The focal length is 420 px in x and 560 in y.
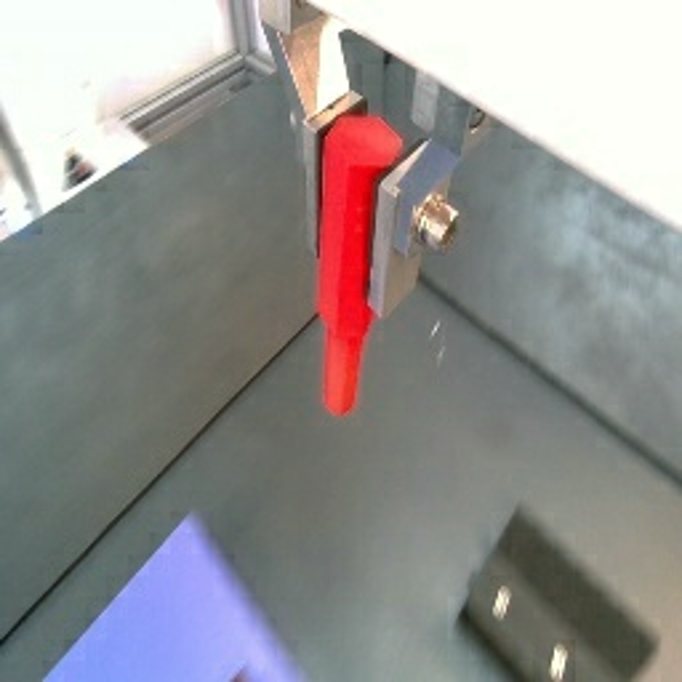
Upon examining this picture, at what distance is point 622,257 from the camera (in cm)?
43.5

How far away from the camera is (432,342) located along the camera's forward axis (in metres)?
0.502

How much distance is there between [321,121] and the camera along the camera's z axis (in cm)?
12.6

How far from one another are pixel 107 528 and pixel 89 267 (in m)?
0.185

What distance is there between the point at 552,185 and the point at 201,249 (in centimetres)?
39.4

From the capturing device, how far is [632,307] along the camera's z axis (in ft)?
1.409

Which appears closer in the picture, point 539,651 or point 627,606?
point 539,651

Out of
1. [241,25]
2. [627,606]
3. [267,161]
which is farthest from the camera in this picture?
[241,25]

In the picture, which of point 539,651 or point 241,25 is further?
point 241,25

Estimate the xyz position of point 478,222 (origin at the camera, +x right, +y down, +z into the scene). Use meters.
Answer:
(0.178, -0.112, 0.509)

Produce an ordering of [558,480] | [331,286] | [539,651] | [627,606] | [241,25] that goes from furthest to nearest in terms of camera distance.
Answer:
[241,25], [558,480], [627,606], [539,651], [331,286]

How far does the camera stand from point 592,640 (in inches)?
13.21

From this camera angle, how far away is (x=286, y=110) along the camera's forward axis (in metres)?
0.493

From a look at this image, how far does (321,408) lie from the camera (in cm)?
46.0

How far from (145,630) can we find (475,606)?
0.817 feet

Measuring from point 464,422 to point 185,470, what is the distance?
0.297 metres

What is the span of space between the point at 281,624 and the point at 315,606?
3.2 centimetres

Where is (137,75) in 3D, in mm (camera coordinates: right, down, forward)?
(-378, -389, 799)

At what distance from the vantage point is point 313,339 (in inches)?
19.93

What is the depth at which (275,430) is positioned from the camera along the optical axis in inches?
17.61

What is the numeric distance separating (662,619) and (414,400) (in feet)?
0.838

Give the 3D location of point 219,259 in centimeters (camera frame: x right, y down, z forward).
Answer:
(-12.2, -6.8, 45.0)

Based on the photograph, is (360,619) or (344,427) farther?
(344,427)
